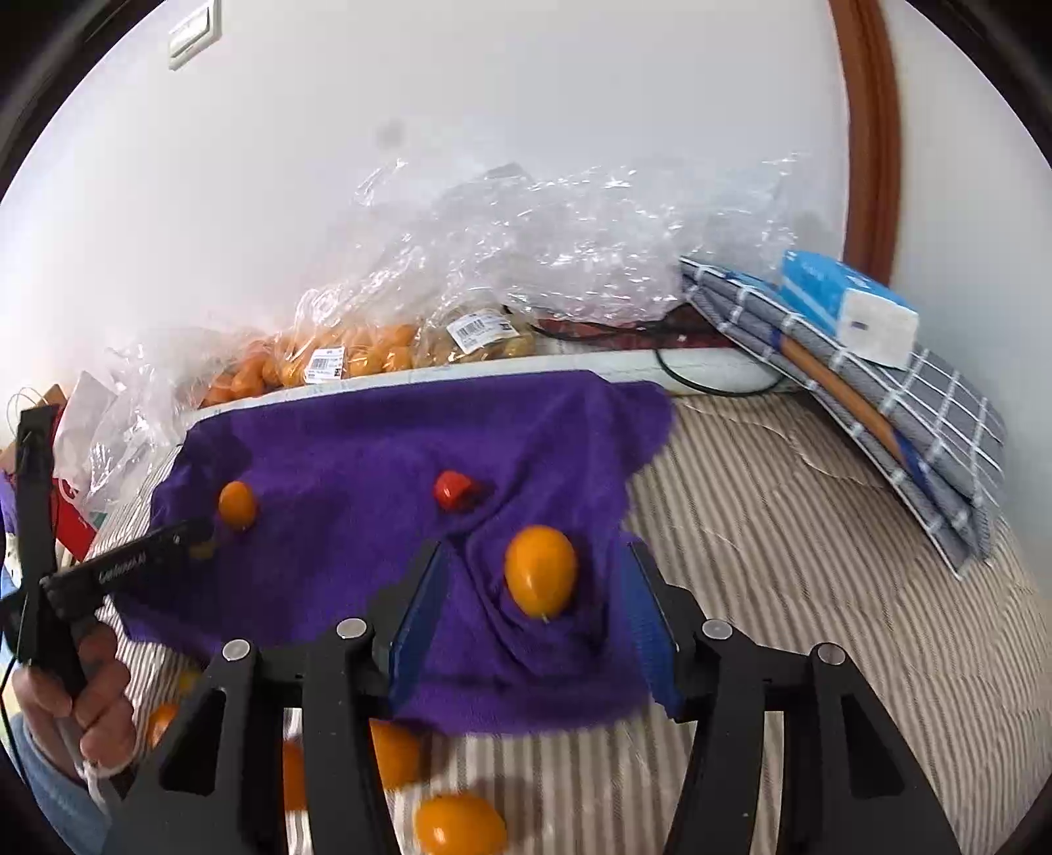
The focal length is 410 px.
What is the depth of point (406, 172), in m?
0.330
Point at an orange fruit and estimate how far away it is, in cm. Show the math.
Position in the image: (540, 571)
Edges: (530, 617), (550, 527)
Span in the image = √((550 - 530)² + (617 - 527)²) = 92 px
Physical span ≈ 4.0 cm
Distance from the camera = focal length · physical span / span in the image = 410 · 4.0 / 92 = 17.8 cm
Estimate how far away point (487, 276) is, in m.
0.339
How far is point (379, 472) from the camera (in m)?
0.261
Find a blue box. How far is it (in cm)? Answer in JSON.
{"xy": [848, 308], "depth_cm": 22.8}
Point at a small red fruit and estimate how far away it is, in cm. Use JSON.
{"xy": [454, 490], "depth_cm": 21.7}
